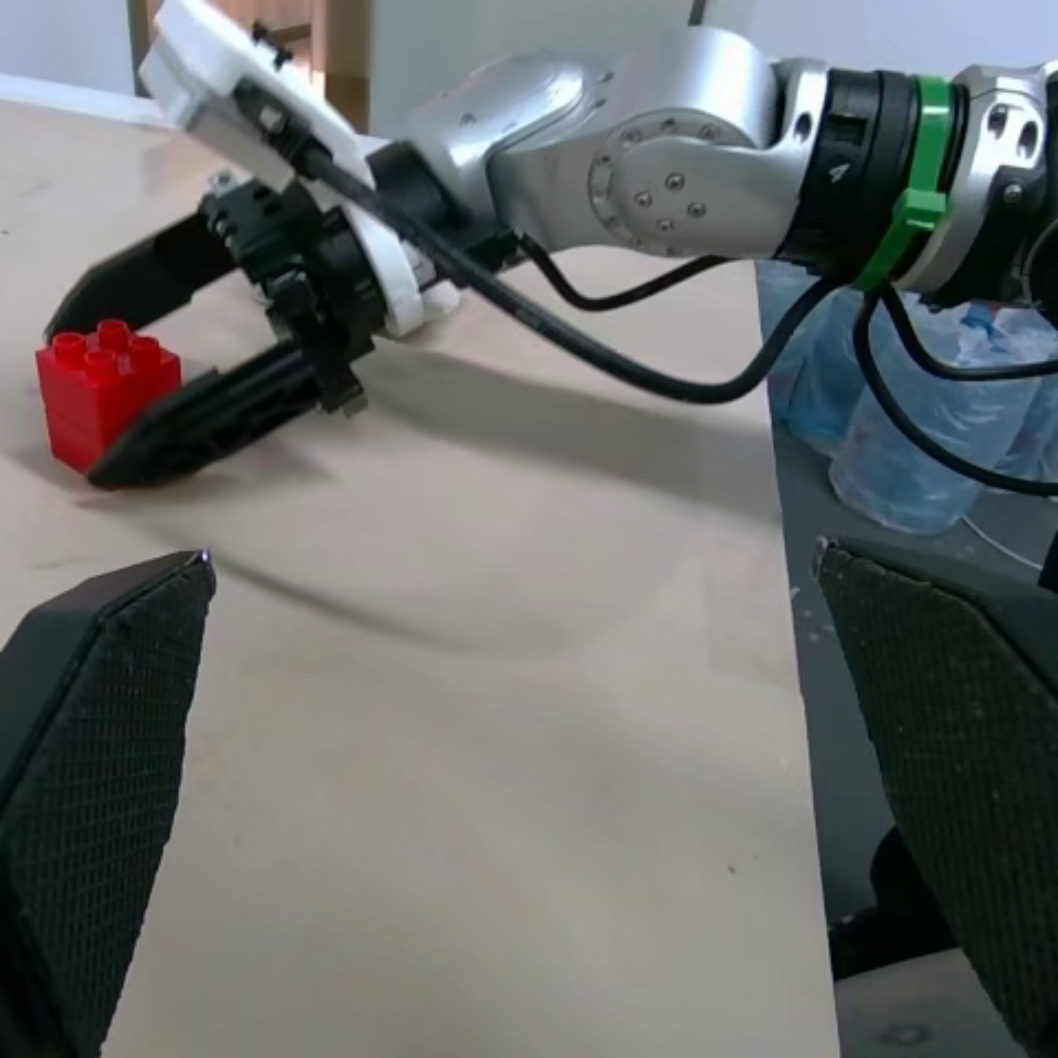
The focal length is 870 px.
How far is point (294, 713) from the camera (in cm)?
20.7
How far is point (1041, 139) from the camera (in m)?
0.24
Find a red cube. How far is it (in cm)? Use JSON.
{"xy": [106, 397], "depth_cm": 24.3}
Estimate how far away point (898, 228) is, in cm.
25.0
